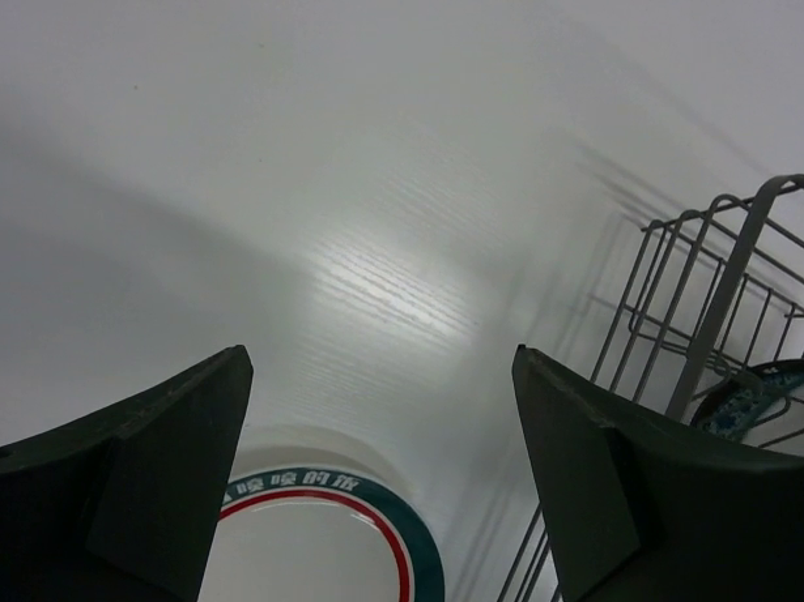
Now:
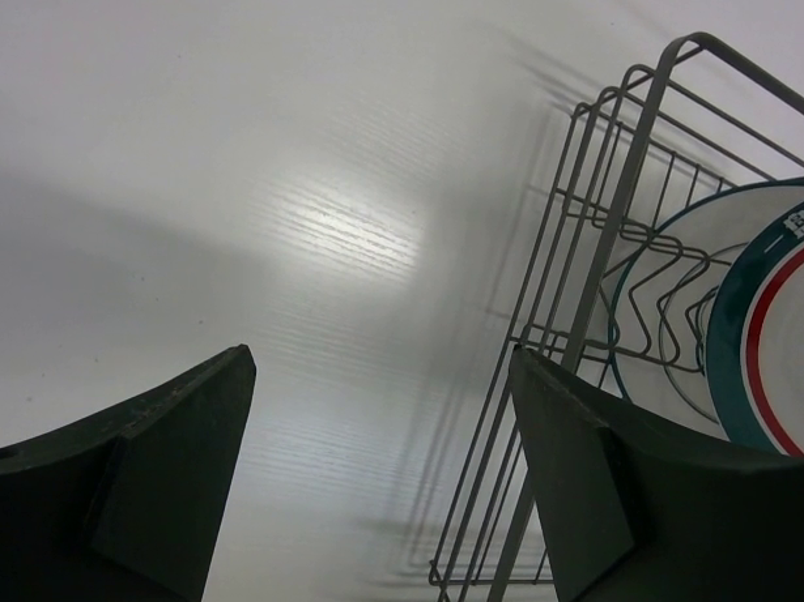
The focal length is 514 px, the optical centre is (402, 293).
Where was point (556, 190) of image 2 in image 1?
[624, 305]
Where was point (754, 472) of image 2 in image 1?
on the gripper
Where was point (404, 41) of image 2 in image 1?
[483, 142]
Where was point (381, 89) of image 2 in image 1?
[454, 188]
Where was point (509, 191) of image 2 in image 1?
[572, 298]
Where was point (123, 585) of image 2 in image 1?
on the gripper
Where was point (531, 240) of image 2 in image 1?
[590, 351]
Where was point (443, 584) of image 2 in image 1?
out of view
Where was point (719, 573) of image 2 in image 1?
on the gripper
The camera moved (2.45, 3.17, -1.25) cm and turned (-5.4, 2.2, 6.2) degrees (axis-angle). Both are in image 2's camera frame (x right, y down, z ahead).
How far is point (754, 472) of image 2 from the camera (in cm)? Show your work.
Match in image 1: it moves with the camera, so can't triangulate
Depth by eye ≈ 4.7 cm
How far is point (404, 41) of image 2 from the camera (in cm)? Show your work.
Match in image 1: (483, 142)
Lens distortion: small
Without the rotation = (483, 142) rotated by (5.4, -2.2, -6.2) degrees = (445, 82)
Parallax in x = 445 - 404 = 41 px
Pixels from centre = 445 - 402 = 43 px
Depth = (focal length * move right - pixels from centre * move ahead) / parallax = (514 * 2.45 - 43 * (-1.25)) / 41 = (1259.3 - (-53.75)) / 41 = 1313.05 / 41 = 32.0 cm
